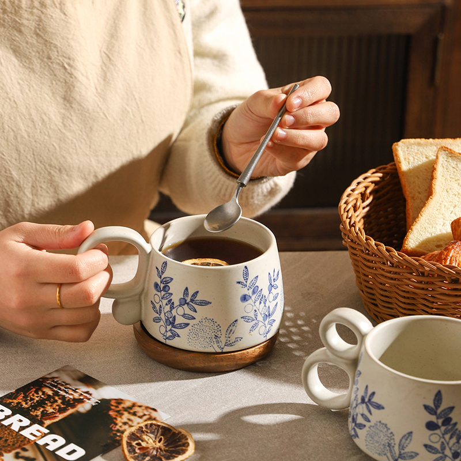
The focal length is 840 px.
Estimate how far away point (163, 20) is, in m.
0.821
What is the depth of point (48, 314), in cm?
59.3
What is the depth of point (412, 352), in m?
0.519
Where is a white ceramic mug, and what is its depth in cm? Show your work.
Location: (200, 289)
Opposite edges: (79, 251), (283, 305)
Size in pixels = √((283 - 79)² + (305 - 251)²) = 211 px
True size ≈ 14.2 cm
Distance = focal length × true size / size in pixels = 840 × 14.2 / 211 = 56.5 cm
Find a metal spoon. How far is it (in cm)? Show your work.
Location: (233, 207)
Opposite edges: (214, 231), (297, 83)
Size in pixels = √((297 - 214)² + (231 - 83)²) = 170 px
True size ≈ 12.6 cm
Distance = focal length × true size / size in pixels = 840 × 12.6 / 170 = 62.3 cm
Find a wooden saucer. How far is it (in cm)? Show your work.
Location: (200, 357)
Opposite edges: (140, 347), (263, 357)
Size in pixels = √((263 - 140)² + (357 - 347)²) = 123 px
True size ≈ 8.5 cm
Distance = focal length × true size / size in pixels = 840 × 8.5 / 123 = 58.0 cm
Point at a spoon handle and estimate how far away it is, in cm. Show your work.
Location: (263, 144)
Opposite edges: (241, 184), (297, 84)
Size in pixels = √((297 - 241)² + (184 - 84)²) = 115 px
True size ≈ 8.9 cm
Distance = focal length × true size / size in pixels = 840 × 8.9 / 115 = 65.0 cm
